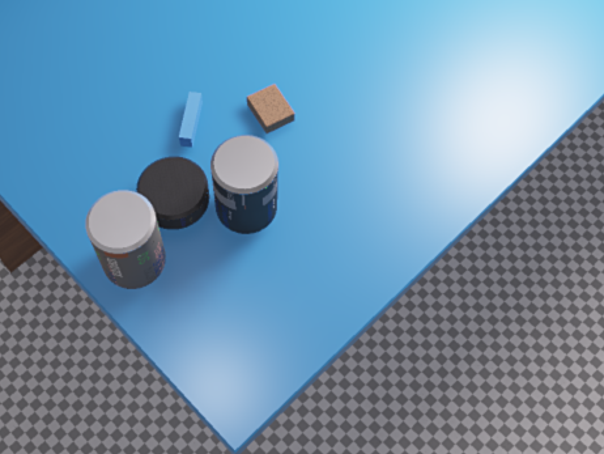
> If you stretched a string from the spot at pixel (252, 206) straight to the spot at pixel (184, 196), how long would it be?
9.5 centimetres
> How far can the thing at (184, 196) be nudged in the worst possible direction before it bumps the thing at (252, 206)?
0.8 centimetres
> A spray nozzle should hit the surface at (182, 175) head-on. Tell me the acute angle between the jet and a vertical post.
0 deg
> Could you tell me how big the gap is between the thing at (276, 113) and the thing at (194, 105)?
5.7 centimetres
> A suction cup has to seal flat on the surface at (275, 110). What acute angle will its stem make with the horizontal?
90 deg
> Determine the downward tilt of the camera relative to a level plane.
64 deg
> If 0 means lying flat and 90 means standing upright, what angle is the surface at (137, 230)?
1 deg
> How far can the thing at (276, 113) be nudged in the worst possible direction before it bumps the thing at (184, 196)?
10.1 centimetres
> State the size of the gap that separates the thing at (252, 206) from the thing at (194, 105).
7.1 centimetres
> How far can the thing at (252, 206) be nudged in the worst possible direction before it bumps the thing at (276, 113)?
6.9 centimetres
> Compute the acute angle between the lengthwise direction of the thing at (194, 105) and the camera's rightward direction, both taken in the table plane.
82 deg
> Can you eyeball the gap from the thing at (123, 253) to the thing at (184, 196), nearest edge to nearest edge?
1.2 centimetres
